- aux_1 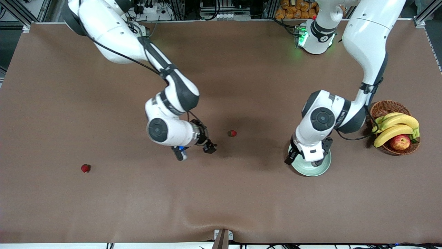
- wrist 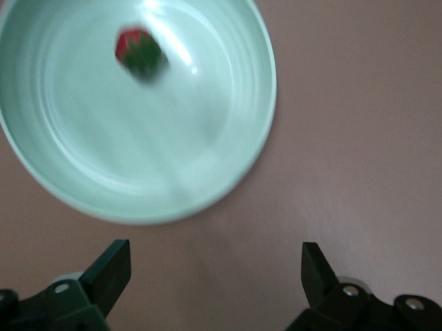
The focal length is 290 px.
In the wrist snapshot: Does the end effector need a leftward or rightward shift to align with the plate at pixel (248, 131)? right
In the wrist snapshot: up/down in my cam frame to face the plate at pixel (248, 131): up
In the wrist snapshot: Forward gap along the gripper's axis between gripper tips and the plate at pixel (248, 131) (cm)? 6.1
